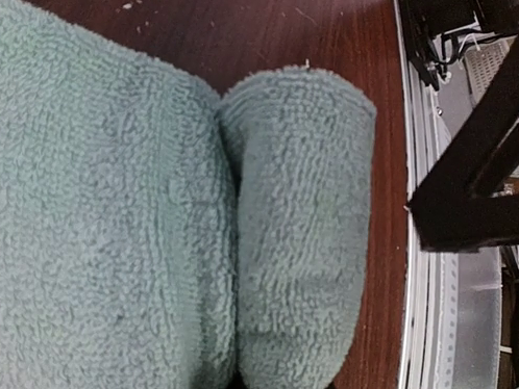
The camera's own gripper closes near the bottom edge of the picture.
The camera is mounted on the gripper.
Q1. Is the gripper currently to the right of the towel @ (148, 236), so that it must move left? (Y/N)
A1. Y

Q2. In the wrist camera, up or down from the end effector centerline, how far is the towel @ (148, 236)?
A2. 5.0 cm up

